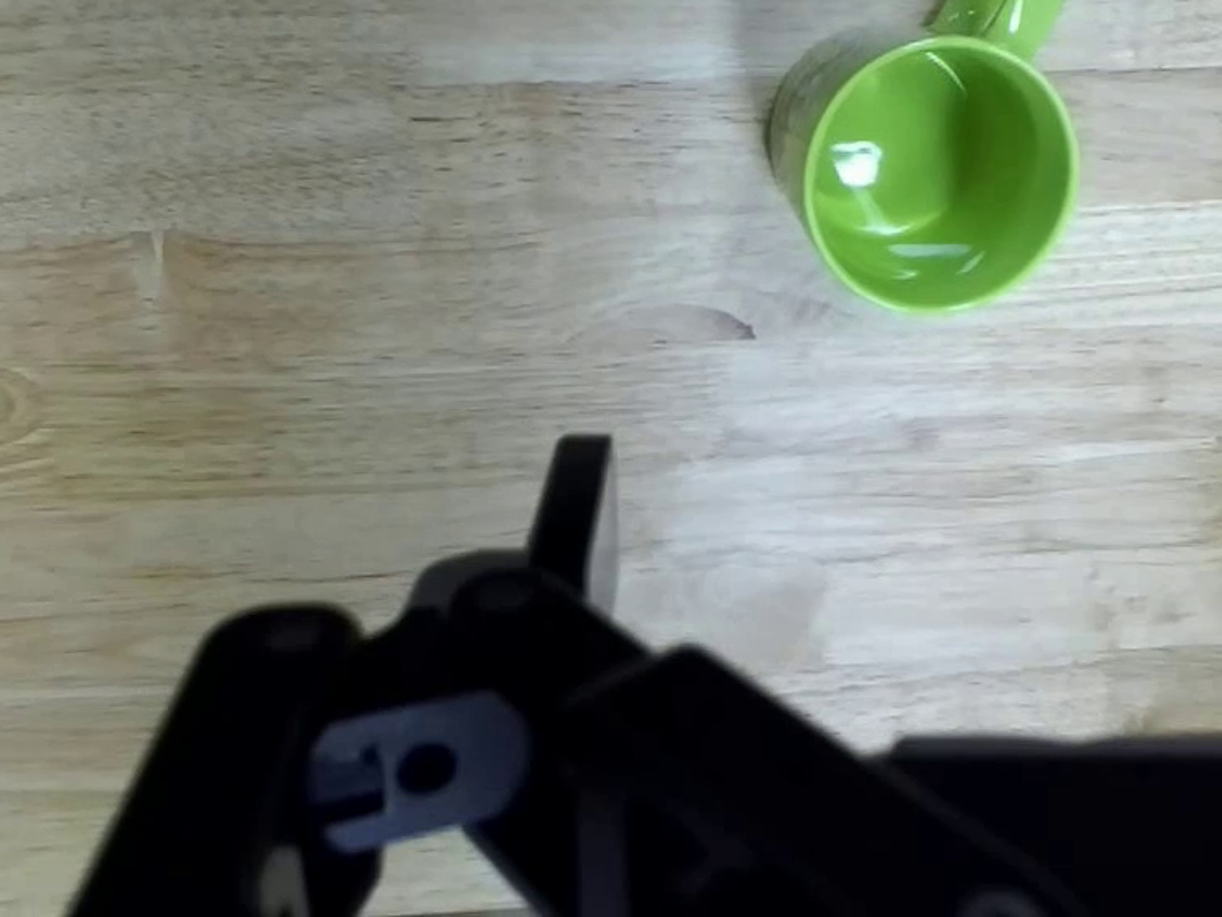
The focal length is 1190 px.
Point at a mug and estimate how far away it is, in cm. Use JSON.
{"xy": [946, 173], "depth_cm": 44.8}
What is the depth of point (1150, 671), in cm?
53.5
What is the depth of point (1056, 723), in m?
0.541
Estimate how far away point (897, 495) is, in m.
0.499
